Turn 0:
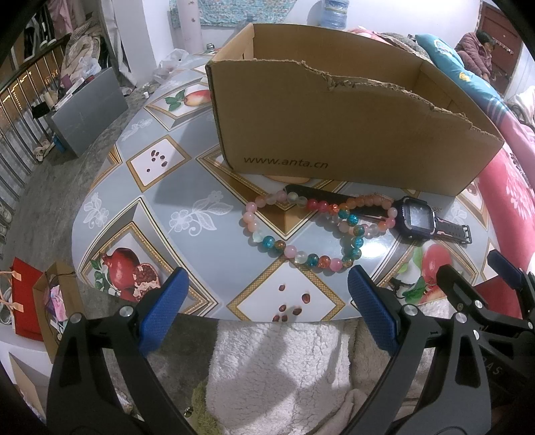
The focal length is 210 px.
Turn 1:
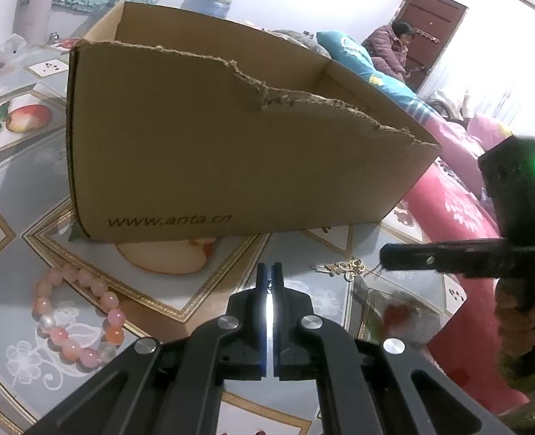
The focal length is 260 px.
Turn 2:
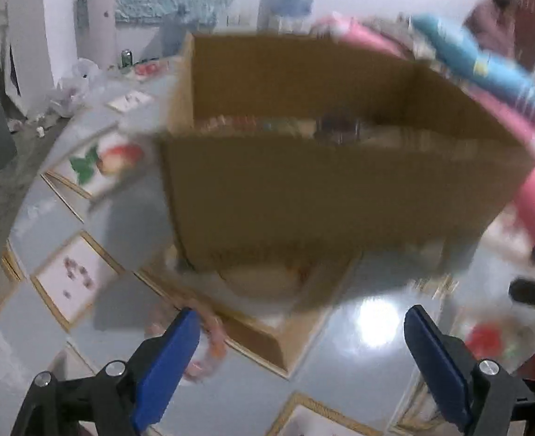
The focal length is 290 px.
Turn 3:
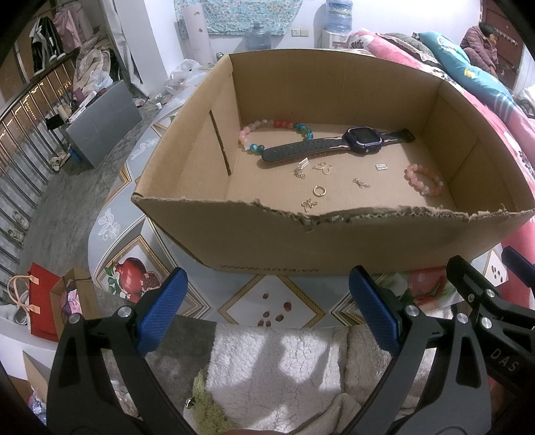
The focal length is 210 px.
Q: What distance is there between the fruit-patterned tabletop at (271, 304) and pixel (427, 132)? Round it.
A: 33 cm.
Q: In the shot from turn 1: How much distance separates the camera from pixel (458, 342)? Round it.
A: 22 cm.
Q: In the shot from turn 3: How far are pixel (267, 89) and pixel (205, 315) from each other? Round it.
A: 27 cm.
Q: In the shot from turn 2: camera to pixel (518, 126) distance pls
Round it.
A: 44 cm.
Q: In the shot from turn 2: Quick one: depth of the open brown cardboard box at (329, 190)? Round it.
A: 15 cm.
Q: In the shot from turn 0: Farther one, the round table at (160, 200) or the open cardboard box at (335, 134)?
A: The round table.
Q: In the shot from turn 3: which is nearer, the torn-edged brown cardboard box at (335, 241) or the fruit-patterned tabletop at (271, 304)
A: The torn-edged brown cardboard box.
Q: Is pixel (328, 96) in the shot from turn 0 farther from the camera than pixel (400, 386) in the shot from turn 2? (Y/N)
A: N.
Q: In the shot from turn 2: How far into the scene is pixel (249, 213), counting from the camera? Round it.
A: 15 cm.
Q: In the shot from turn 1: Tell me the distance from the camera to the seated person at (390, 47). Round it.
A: 155 cm.
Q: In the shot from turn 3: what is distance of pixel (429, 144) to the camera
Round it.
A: 23 cm.
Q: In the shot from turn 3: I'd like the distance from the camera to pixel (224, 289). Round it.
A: 17 cm.
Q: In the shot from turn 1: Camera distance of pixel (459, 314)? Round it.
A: 25 cm.
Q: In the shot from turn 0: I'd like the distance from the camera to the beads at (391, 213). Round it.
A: 16 cm.
